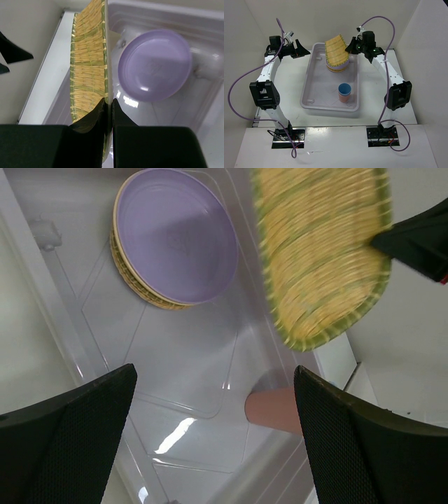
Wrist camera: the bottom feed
Along the approach vector, what's the offset from the TCP to the woven-rimmed plates @ 133,280 (centimetres)? Write numbers in words. twenty-one centimetres
Left or right: where is the woven-rimmed plates @ 133,280 relative to the jaws? left
